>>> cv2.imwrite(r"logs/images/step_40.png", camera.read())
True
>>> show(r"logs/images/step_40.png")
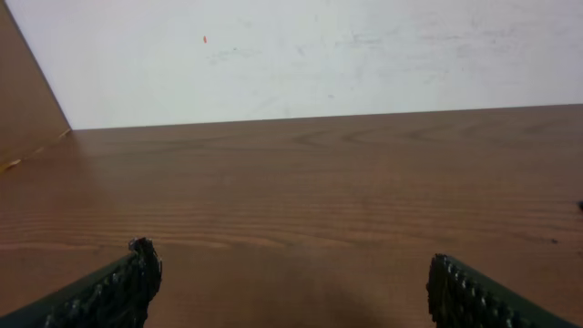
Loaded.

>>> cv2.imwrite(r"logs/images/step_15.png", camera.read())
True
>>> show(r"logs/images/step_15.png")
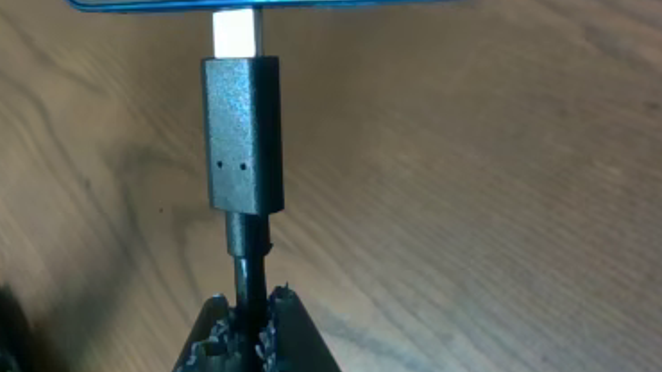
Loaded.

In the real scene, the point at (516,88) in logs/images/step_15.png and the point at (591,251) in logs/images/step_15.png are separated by 3.6 in, point to point.
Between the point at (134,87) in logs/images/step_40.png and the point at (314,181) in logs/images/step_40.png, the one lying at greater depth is the point at (134,87) in logs/images/step_40.png.
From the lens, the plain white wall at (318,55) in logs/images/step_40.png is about 21.8 in away.
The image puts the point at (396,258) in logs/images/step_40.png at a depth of 11.6 in.
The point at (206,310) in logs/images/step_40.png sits 10.3 in from the camera.
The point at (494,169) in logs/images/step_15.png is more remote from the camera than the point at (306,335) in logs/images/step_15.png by 9.5 in.
